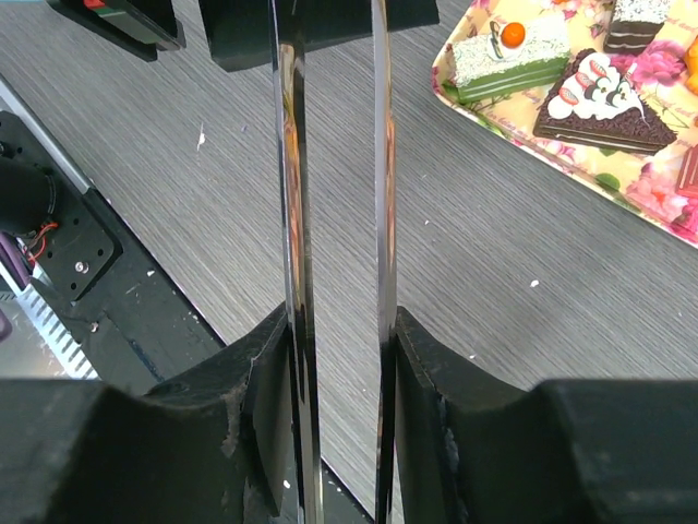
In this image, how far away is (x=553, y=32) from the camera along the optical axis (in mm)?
242

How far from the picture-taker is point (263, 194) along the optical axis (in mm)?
330

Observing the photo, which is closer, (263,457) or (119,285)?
(263,457)

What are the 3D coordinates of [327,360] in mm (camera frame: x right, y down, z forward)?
(-17, 71, 307)

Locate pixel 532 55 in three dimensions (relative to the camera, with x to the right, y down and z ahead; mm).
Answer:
(105, -119, 244)

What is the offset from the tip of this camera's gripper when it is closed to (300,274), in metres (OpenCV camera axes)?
(-0.010, -0.015, -0.042)

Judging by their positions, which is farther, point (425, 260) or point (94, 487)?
point (425, 260)

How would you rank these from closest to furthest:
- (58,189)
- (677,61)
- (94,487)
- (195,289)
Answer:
(94,487) < (677,61) < (195,289) < (58,189)

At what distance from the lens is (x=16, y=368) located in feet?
1.270

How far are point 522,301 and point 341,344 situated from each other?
4.93 inches

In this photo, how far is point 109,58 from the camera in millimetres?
382

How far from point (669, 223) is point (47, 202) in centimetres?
46.6

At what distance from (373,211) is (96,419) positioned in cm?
27.6

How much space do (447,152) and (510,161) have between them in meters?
0.042

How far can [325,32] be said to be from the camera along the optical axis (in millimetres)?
138

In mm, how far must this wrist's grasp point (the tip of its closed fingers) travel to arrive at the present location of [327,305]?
161

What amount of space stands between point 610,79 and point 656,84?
0.050 metres

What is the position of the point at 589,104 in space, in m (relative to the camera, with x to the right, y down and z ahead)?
(0.132, -0.087, 0.234)

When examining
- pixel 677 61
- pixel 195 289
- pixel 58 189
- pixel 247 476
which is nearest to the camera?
pixel 247 476

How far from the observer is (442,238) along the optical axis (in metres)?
0.290

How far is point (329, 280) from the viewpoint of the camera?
1.018 feet

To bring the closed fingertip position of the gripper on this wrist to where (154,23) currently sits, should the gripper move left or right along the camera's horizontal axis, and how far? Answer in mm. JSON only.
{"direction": "left", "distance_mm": 48}

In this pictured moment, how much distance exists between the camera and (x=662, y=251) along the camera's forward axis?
0.831 ft

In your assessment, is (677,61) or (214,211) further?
(214,211)

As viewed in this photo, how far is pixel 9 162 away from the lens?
0.344 meters

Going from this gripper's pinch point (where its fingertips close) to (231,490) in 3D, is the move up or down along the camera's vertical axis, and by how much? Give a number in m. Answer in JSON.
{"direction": "down", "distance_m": 0.019}

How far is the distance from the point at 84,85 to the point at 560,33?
1.291ft
